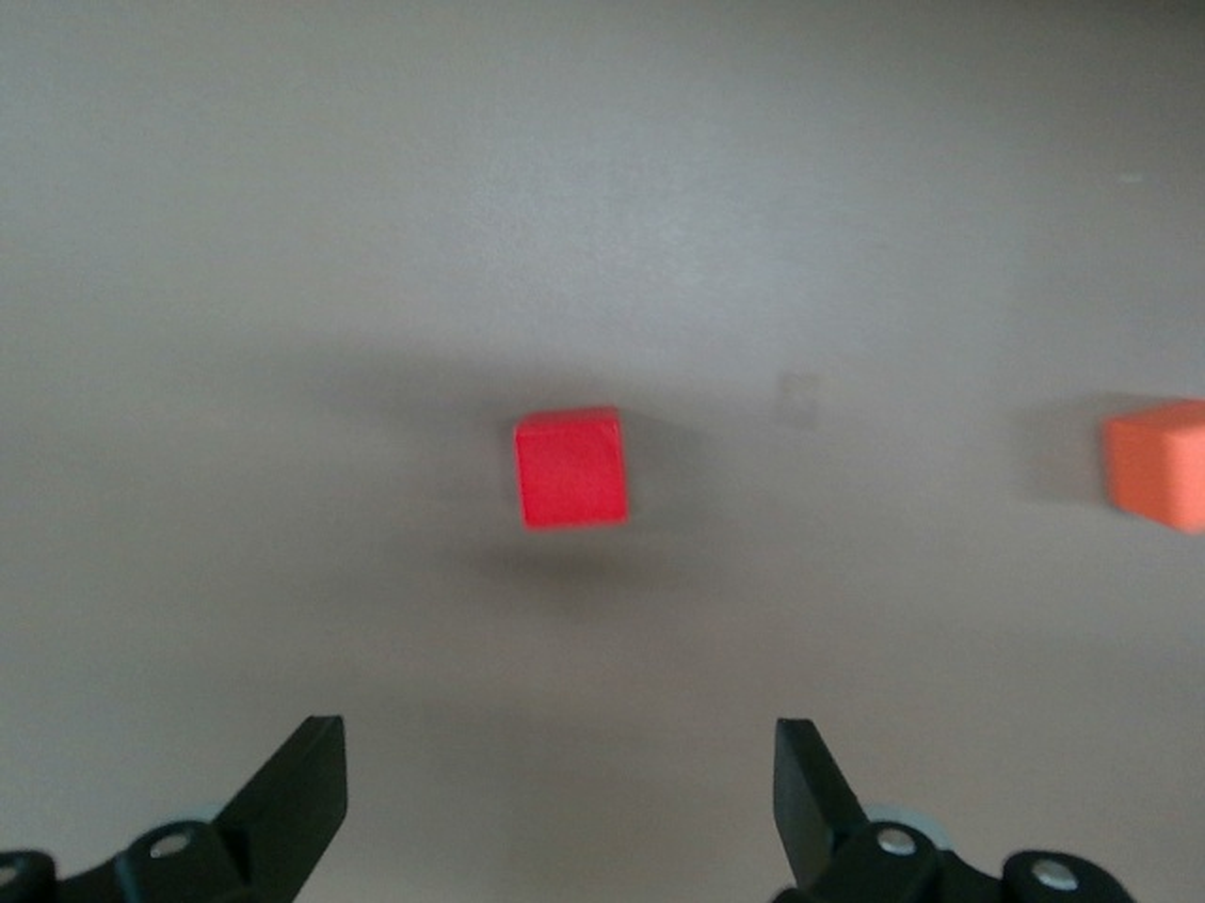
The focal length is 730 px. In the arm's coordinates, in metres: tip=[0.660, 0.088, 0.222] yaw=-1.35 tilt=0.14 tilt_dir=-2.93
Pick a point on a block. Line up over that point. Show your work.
Block: pixel (1153, 446)
Spot straight below the gripper: (586, 507)
Gap right in the image ≈ 0.273 m
Gap up in the image ≈ 0.020 m
Image right, in the arm's axes = (cos(yaw), sin(yaw)) = (cos(-1.35), sin(-1.35)) = (0.219, -0.976)
Image up, in the arm's axes = (-sin(yaw), cos(yaw)) = (0.976, 0.219)
Move = gap right × image right + gap up × image up = 0.273 × (0.219, -0.976) + 0.020 × (0.976, 0.219) = (0.079, -0.262) m
Goal = tip + move = (0.660, 0.088) + (0.079, -0.262) = (0.739, -0.174) m
Distance to move = √(0.079² + (-0.262)²) = 0.274 m
Lined up to begin with (within 0.02 m)? 0.274 ≥ 0.02, so no
